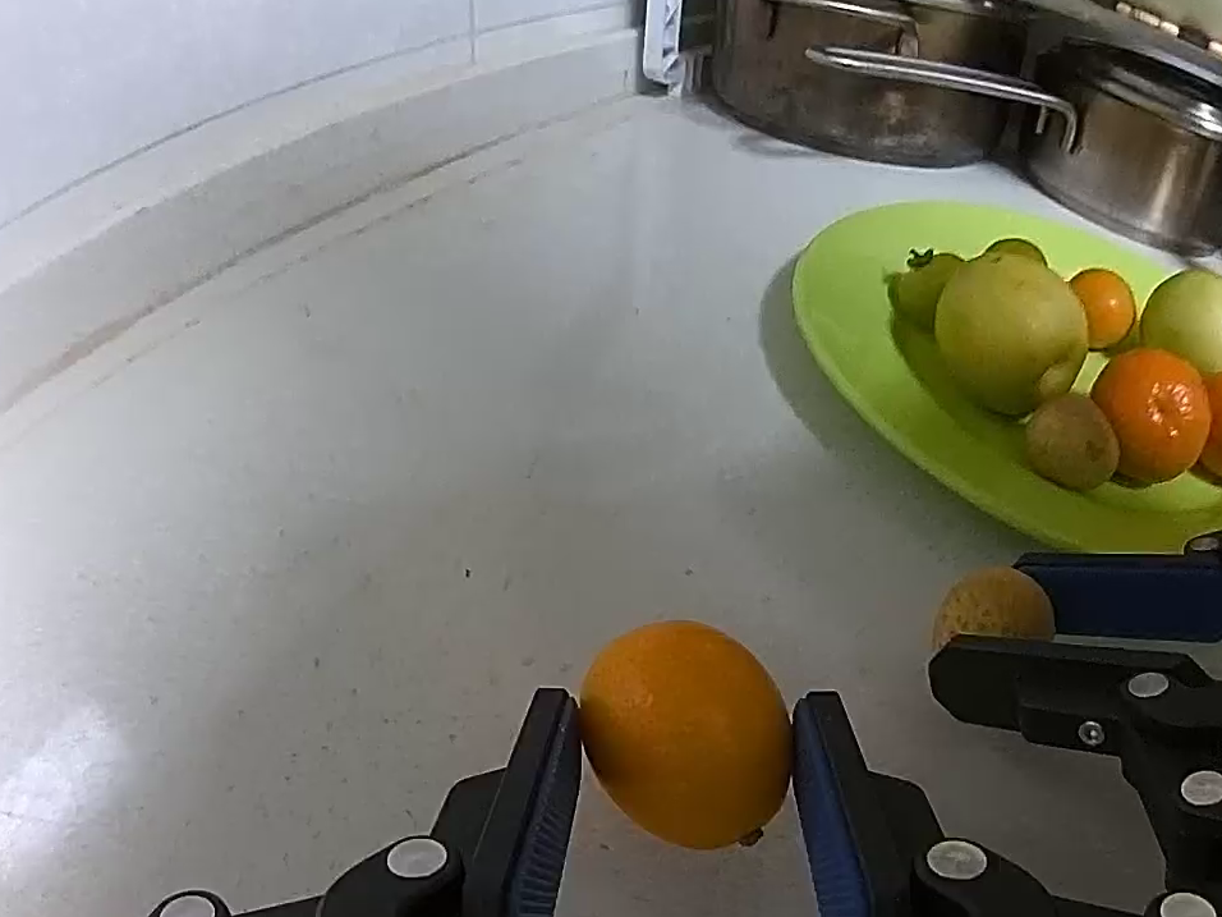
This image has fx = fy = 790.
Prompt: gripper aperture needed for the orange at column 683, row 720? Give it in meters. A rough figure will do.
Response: 0.03

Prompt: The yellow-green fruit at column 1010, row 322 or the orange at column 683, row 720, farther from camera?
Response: yellow-green fruit

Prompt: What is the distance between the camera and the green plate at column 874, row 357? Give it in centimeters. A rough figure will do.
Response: 24

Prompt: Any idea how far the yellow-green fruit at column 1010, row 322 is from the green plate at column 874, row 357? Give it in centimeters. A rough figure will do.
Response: 4

